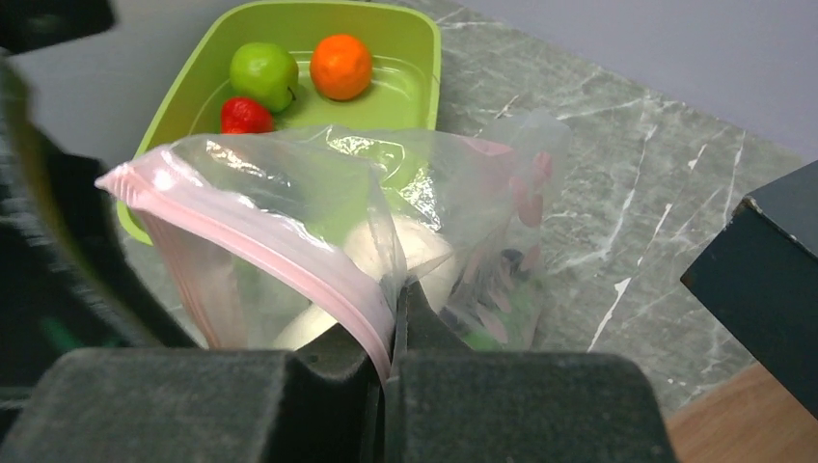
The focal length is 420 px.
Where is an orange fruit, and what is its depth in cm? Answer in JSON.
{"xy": [341, 58], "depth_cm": 50.0}
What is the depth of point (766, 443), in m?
0.33
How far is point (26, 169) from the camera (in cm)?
9.4
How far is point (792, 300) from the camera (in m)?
0.11
